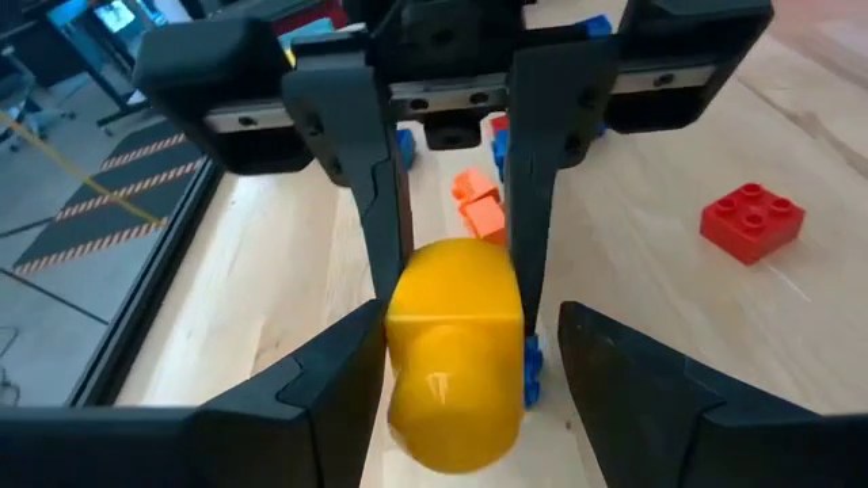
1. How deep is the red block at <752, 221> relative to the fingertips, in the gripper's pointing direction in centimeters?
11.5 centimeters
2. what depth is the yellow block at <453, 316> at
Use centimeters.
9.3 centimeters
3. What left-right and up-down translation of the end effector aligns it with the yellow block at <453, 316>, leaving depth alone in centimeters?
left 0.7 centimeters and up 1.0 centimeters
4. does the gripper need to shift right to line up with the red block at <752, 221>
yes
